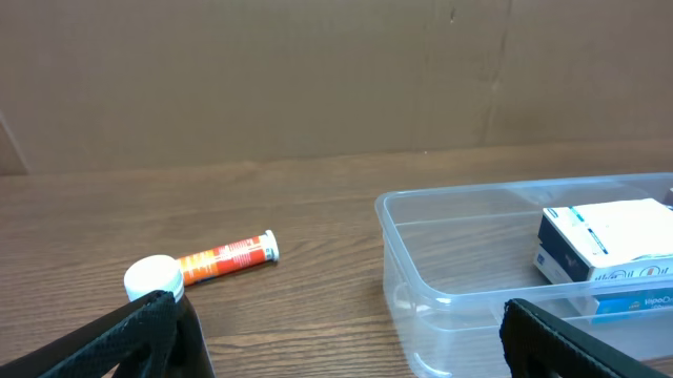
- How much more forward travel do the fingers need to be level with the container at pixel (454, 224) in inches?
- ~8 inches
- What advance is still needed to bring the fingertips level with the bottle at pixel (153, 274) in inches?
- ~3 inches
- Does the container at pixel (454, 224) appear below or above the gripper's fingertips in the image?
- above
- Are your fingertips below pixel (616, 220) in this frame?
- yes
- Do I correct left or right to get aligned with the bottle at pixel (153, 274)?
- left
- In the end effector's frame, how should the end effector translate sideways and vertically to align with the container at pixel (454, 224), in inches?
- right 4 inches and down 4 inches
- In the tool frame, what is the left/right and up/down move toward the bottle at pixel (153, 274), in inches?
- left 4 inches and down 2 inches
